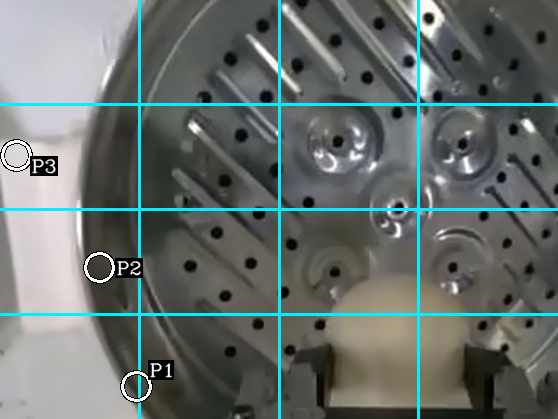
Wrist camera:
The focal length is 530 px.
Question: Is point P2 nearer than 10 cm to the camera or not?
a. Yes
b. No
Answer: b. No

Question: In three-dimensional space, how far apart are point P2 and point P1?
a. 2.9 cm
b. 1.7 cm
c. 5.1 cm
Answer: c. 5.1 cm

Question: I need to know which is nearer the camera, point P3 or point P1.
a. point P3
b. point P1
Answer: b. point P1

